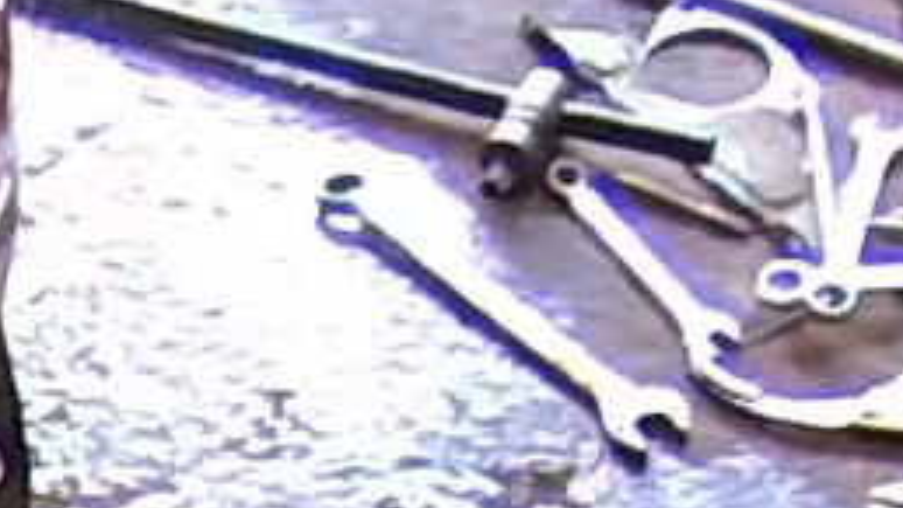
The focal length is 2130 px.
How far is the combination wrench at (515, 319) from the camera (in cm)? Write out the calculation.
Opposite edges: (318, 190), (687, 440)
True size across the line of sight ≈ 23.9 cm
Size in the image = √((687 - 318)² + (440 - 190)²) = 446 px
Depth = focal length · true size / size in the image = 2130 · 23.9 / 446 = 114.1 cm
